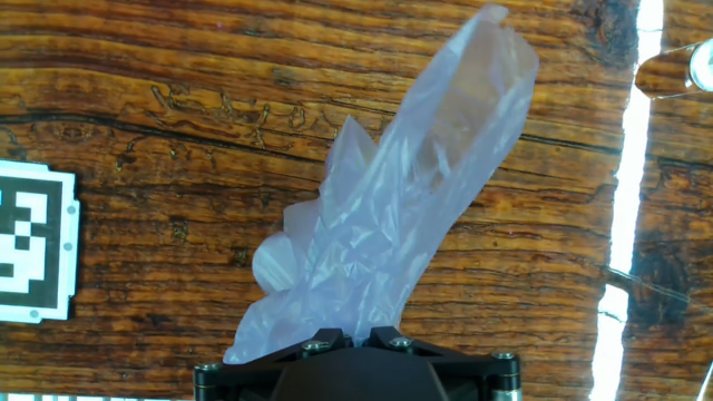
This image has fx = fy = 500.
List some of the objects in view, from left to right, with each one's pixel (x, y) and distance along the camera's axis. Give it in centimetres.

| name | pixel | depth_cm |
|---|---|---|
| black and white marker board | [39, 209] | 58.6 |
| clear glass bottle | [689, 69] | 63.6 |

